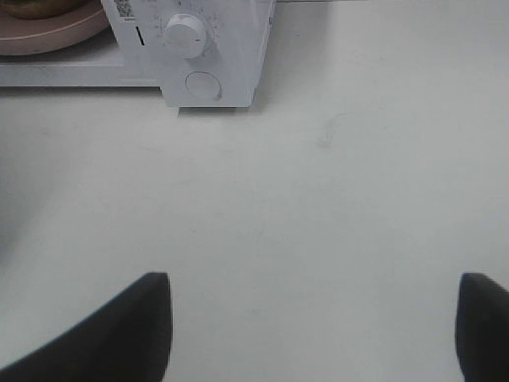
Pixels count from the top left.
the round button at (184, 33) distance from viewpoint (mm) ... 445
fingertip aim correction toward the round button at (184, 33) (mm) ... left: 111, up: 35
